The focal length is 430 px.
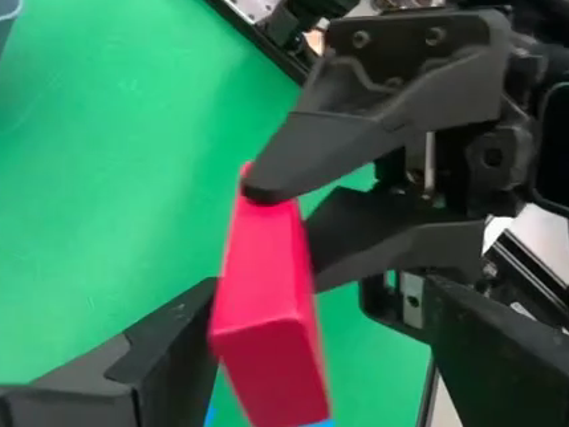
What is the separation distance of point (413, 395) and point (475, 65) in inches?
14.42

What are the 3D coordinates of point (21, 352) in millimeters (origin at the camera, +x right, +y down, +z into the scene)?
(-164, 87, 262)

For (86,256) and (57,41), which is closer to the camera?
(86,256)

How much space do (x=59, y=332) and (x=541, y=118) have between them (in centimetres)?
29.4

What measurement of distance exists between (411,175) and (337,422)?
0.264 meters

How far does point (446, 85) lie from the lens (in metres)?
0.126

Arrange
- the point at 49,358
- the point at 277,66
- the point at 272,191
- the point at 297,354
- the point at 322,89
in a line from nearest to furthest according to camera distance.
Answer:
the point at 297,354, the point at 272,191, the point at 322,89, the point at 49,358, the point at 277,66

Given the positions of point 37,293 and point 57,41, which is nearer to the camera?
point 37,293

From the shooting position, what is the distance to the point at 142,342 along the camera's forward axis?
2.72 inches

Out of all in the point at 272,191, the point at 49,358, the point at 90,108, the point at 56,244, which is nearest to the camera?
the point at 272,191

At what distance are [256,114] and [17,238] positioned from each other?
0.980 feet

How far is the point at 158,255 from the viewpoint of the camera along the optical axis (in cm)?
34.8

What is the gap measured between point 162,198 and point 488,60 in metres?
0.304

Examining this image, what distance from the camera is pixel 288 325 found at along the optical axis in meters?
0.073

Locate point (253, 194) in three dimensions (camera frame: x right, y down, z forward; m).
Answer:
(-0.009, -0.005, 0.122)

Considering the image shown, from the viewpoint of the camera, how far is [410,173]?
166 mm

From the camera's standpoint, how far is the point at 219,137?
18.13 inches

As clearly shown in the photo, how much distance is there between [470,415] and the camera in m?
0.084

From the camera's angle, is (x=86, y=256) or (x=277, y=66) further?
(x=277, y=66)

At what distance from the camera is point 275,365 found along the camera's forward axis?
76mm

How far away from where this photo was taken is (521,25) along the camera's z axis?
0.189 metres

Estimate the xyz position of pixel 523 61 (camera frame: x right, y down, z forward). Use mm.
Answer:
(85, -54, 155)

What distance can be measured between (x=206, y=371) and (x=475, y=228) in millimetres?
111
